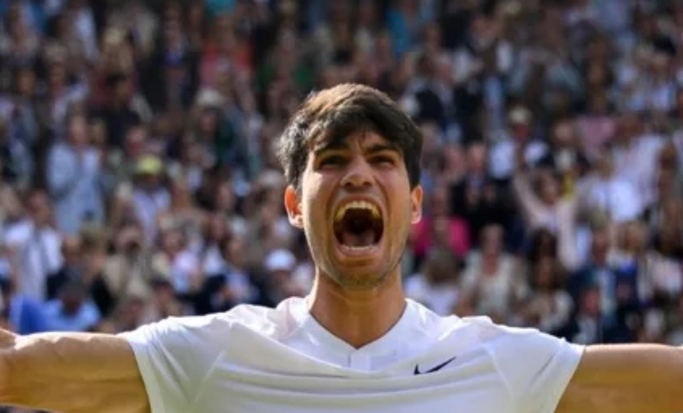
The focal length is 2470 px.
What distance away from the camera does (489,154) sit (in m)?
16.5

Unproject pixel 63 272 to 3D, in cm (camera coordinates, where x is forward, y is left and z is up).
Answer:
(1426, 160, -38)

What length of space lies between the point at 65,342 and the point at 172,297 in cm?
947

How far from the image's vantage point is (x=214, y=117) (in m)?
16.4

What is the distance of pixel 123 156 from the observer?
52.3ft

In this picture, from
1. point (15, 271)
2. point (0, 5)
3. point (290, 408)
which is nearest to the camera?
point (290, 408)

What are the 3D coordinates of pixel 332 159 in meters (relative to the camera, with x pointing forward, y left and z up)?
(4.71, 0.02, 0.09)

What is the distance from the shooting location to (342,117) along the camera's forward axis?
4707 mm

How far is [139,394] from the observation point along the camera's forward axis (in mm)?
4635

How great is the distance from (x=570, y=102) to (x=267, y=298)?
3933mm

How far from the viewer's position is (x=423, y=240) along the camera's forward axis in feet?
51.2

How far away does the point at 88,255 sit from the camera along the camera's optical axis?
47.3ft

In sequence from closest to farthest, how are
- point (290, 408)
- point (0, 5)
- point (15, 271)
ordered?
point (290, 408), point (15, 271), point (0, 5)

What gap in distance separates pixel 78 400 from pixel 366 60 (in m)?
13.1

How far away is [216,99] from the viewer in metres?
16.7

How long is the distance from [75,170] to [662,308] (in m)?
3.76

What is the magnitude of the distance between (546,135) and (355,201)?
12688mm

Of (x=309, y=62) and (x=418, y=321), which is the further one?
(x=309, y=62)

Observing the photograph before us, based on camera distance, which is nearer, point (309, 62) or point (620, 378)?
point (620, 378)

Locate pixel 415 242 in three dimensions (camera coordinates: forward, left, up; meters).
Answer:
(15.69, -0.47, -0.23)

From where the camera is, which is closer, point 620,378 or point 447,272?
point 620,378

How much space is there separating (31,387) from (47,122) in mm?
11467

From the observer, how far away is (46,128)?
624 inches
